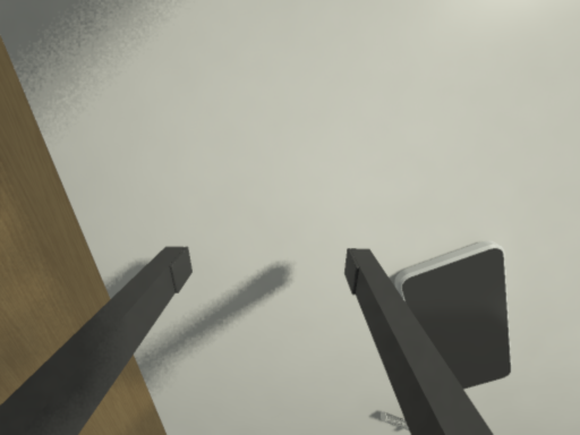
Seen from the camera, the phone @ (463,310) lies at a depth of 17 centimetres.
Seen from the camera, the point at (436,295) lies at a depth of 16 centimetres.
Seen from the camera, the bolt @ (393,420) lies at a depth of 22 centimetres.
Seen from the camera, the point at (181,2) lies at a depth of 10 centimetres.
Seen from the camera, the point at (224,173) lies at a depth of 13 centimetres.
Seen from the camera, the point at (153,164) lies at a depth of 13 centimetres.
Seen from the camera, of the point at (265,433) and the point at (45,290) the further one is the point at (45,290).
